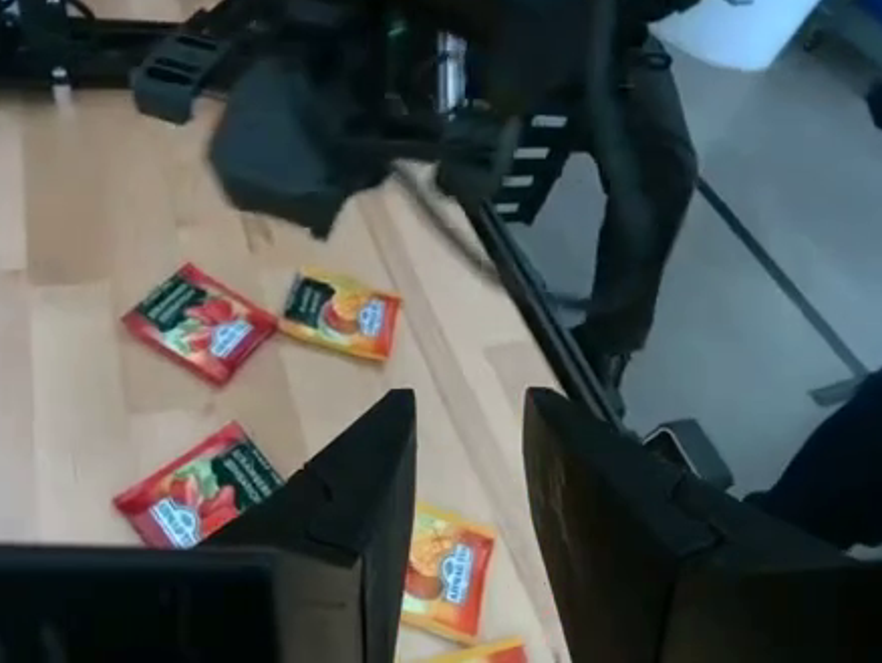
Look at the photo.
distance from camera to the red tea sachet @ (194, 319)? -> About 410mm.
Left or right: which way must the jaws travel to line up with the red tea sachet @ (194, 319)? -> Left.
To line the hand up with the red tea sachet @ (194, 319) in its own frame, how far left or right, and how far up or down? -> Left 134mm, down 92mm.
